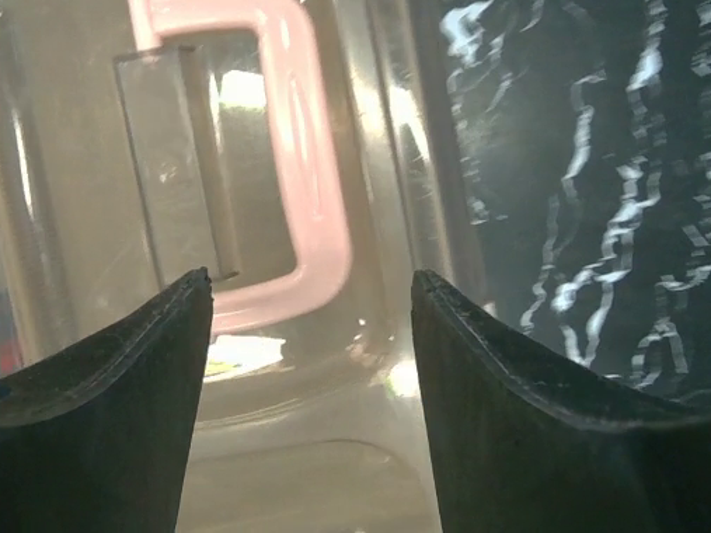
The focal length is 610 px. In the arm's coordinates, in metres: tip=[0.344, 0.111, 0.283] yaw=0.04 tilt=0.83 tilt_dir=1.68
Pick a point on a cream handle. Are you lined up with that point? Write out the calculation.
Cream handle: at (319, 209)
Spot straight below the gripper: (320, 251)
Gap right in the picture ≈ 0.000 m
Gap up in the picture ≈ 0.014 m
Picture right, in the arm's axes = (cos(yaw), sin(yaw)) = (cos(0.04), sin(0.04)) = (0.999, 0.040)
Picture up, in the arm's axes = (-sin(yaw), cos(yaw)) = (-0.040, 0.999)
Move = gap right × picture right + gap up × picture up = 0.000 × (0.999, 0.040) + 0.014 × (-0.040, 0.999) = (-0.001, 0.014) m
New position = tip + move = (0.344, 0.111) + (-0.001, 0.014) = (0.343, 0.125) m
Distance to move = √((-0.001)² + 0.014²) = 0.014 m
Lined up (within 0.02 m)? 0.014 < 0.02, so yes
